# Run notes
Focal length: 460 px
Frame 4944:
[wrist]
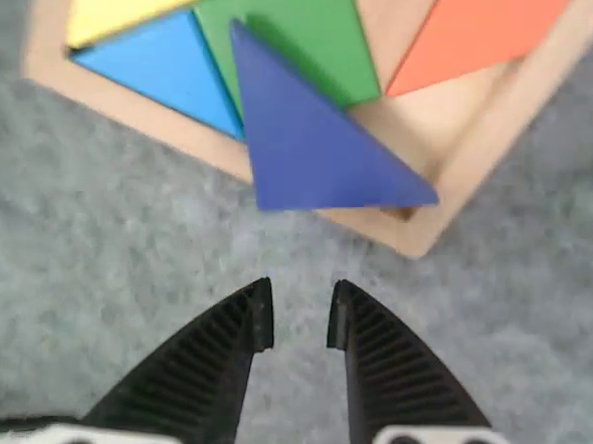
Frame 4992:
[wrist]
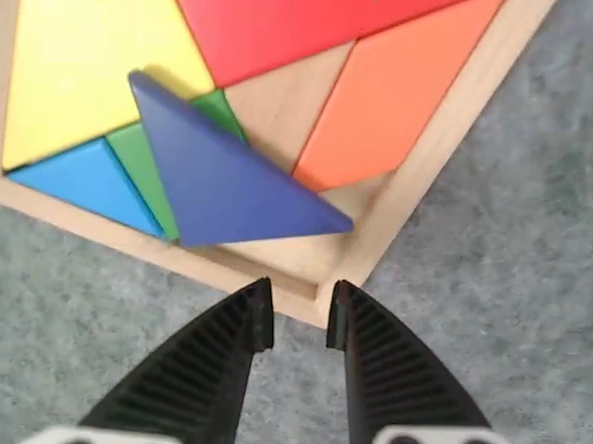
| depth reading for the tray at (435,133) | 123mm. |
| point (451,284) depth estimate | 160mm. |
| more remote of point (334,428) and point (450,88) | Point (334,428). |
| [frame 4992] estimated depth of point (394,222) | 139mm. |
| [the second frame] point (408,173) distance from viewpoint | 130mm. |
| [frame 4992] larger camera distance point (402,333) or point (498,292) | Point (498,292). |
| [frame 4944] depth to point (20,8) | 120mm. |
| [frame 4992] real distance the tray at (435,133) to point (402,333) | 54mm. |
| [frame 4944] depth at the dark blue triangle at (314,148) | 114mm. |
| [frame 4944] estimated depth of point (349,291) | 122mm. |
